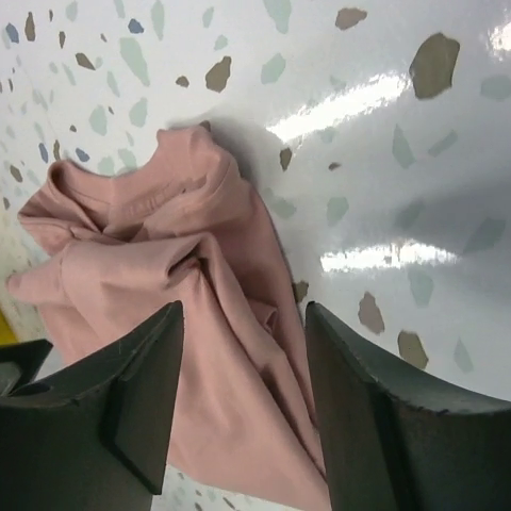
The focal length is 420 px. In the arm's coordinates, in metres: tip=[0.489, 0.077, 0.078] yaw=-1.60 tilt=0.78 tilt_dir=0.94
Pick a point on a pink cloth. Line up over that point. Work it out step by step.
Pink cloth: pixel (178, 229)
Where the gripper would land: (324, 257)
Offset right in the picture ≈ -0.063 m
Offset up in the picture ≈ 0.007 m
Picture right, in the arm's axes = (cos(yaw), sin(yaw)) = (cos(-1.60), sin(-1.60)) = (-0.029, -1.000)
Picture up, in the arm's axes = (-sin(yaw), cos(yaw)) = (1.000, -0.029)
Move = offset right × picture right + offset up × picture up = -0.063 × (-0.029, -1.000) + 0.007 × (1.000, -0.029) = (0.009, 0.063) m
Target = tip + move = (0.489, 0.077) + (0.009, 0.063) = (0.498, 0.140) m
Distance to move = √(0.009² + 0.063²) = 0.064 m
Already lined up (within 0.02 m)? 0.064 ≥ 0.02, so no
